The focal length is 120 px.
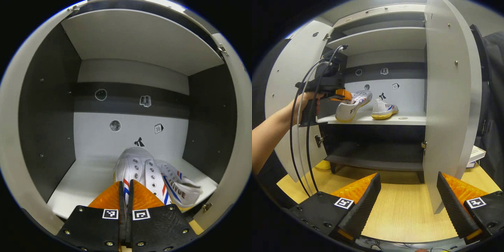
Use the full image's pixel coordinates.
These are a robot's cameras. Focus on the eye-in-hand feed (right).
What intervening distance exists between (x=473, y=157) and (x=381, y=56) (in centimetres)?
85.0

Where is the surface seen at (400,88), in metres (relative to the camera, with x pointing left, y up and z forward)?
(-0.116, 0.232, 0.574)

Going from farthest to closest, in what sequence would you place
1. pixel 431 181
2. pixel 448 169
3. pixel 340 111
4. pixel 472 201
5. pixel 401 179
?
pixel 401 179 > pixel 340 111 > pixel 431 181 > pixel 448 169 > pixel 472 201

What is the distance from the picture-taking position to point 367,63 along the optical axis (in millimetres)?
577

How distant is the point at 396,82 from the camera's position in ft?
1.871

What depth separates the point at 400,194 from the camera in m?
0.362

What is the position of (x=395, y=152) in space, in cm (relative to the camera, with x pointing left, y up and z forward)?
(-8.0, -14.2, 51.3)

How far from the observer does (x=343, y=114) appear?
34.6 cm

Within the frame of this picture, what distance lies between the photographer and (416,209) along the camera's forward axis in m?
0.268

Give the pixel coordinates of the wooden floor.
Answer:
(401, 213)

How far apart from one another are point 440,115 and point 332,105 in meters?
0.548

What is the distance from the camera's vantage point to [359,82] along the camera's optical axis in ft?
2.030

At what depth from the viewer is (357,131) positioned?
27.00 inches

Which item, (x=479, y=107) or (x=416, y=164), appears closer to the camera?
(x=479, y=107)

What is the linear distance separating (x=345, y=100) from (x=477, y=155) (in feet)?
2.364

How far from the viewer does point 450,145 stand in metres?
0.135

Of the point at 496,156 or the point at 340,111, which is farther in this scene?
the point at 496,156

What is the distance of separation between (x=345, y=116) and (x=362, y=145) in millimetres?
312
